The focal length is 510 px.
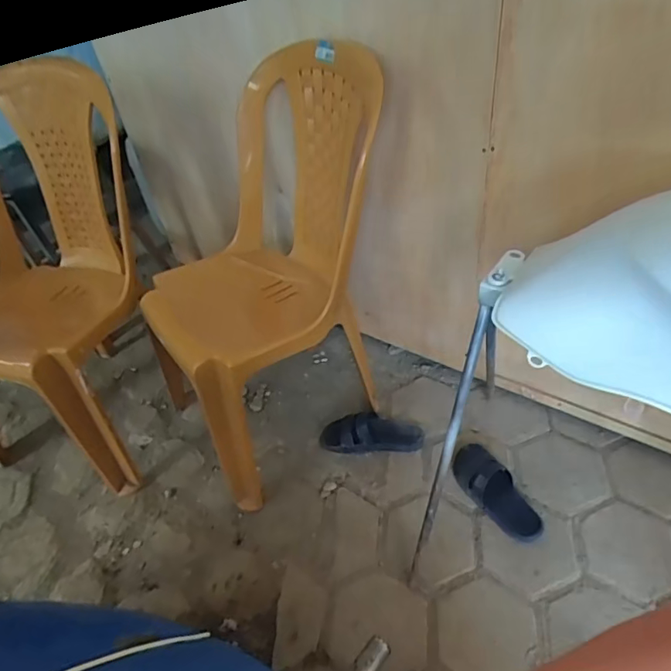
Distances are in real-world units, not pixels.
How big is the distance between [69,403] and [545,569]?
1.036 metres

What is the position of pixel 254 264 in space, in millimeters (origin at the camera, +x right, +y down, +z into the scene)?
(-195, -171, 1223)

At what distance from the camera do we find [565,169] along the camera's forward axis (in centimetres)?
80.4

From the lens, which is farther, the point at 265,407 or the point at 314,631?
the point at 265,407

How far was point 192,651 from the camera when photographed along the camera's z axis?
68.9cm

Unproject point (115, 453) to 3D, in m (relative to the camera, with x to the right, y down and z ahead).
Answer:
(-0.507, 0.272, 1.167)

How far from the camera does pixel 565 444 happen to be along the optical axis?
123.2cm

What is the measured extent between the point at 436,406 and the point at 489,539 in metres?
0.389

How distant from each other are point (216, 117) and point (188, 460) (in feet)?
2.993

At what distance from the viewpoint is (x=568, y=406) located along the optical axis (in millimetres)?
1174

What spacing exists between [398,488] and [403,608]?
264mm

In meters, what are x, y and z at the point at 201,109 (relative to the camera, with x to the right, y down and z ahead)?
(-0.359, -0.606, 1.356)

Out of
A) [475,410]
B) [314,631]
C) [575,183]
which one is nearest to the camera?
[575,183]

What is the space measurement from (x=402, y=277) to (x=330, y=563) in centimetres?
73.5

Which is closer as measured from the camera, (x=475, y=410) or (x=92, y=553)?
(x=92, y=553)

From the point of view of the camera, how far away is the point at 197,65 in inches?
48.24

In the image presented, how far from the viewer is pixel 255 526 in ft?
3.761

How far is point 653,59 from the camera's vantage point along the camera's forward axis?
63.6 centimetres

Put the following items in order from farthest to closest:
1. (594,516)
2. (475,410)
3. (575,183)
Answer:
1. (475,410)
2. (594,516)
3. (575,183)

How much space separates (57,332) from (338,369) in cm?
75.9

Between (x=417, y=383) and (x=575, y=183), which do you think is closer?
(x=575, y=183)

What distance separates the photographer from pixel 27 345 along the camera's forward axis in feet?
4.232

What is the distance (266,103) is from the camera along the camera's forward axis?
1.108 metres
